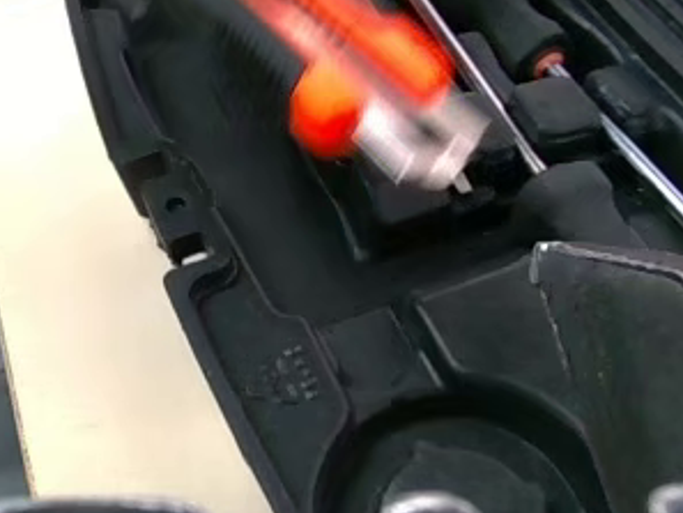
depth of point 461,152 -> 18.9 cm
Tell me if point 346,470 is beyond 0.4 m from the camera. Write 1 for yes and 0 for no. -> 0
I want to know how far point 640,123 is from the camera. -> 24.6 cm
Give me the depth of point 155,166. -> 22.5 cm
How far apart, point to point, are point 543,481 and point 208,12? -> 12.2 cm
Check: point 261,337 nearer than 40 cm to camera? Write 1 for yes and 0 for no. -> 1
